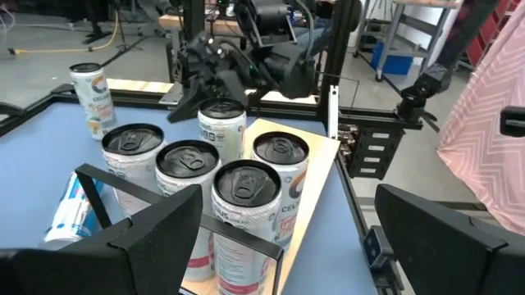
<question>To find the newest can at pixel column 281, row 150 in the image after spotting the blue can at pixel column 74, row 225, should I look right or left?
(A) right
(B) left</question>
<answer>(A) right</answer>
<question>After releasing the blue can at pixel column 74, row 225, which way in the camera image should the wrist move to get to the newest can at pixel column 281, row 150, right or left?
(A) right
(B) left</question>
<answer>(A) right</answer>
